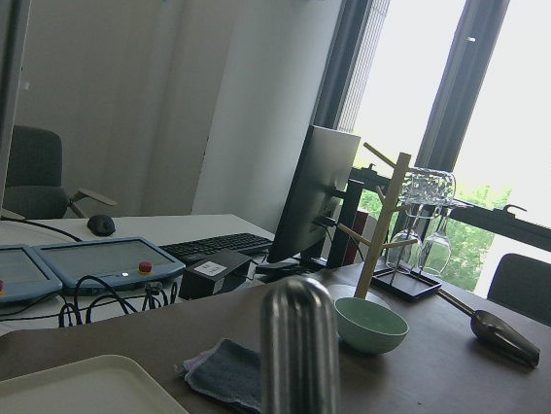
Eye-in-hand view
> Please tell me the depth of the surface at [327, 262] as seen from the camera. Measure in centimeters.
Its depth is about 124.0 centimeters.
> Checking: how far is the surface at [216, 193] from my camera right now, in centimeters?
The depth is 252.3 centimeters.
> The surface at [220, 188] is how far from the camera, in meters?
Around 2.526 meters.
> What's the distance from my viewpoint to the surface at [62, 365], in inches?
20.6 inches or so.
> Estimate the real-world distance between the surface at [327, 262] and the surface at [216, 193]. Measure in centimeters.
138.6 centimeters or so.
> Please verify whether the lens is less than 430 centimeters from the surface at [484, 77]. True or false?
true
